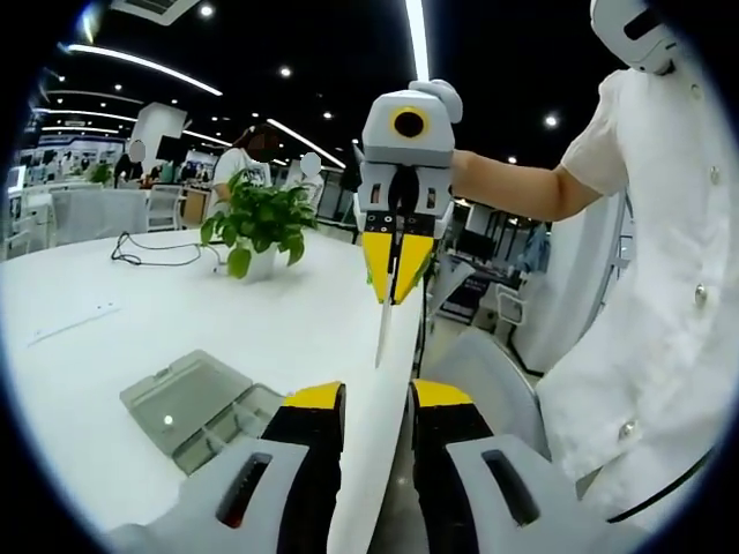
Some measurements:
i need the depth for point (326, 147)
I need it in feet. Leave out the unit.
15.7
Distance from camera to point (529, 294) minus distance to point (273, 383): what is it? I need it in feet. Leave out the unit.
6.4
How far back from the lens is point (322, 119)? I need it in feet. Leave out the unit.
13.1
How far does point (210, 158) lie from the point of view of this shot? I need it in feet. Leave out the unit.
12.7
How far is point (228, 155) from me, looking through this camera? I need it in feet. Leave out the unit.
3.8
